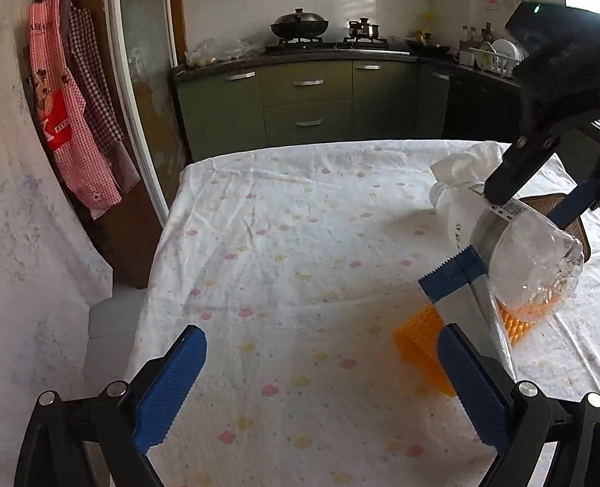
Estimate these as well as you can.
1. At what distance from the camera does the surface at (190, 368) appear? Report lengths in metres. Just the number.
0.094
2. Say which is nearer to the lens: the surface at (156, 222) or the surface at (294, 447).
surface at (294, 447)
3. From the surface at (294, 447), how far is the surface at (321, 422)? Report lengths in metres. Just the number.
0.021
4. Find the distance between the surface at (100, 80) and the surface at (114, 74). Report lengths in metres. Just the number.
0.078
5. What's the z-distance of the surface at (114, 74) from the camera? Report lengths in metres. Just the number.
0.567
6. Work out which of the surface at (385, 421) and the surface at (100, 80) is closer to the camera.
surface at (385, 421)
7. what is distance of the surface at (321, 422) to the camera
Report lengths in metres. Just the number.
0.133
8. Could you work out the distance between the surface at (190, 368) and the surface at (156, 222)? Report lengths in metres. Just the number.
0.965
